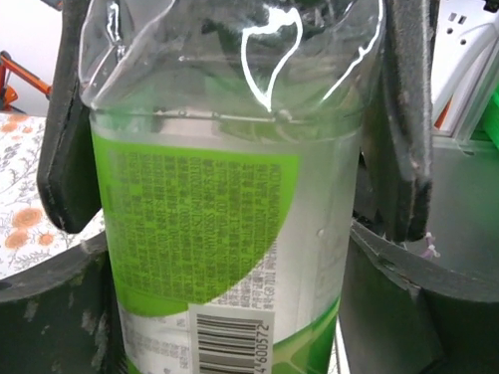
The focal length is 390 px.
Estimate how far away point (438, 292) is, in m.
0.067
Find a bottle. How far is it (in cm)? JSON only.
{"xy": [230, 39], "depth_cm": 6.0}
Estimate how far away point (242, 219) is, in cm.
6.5
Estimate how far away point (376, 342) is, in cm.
8.6
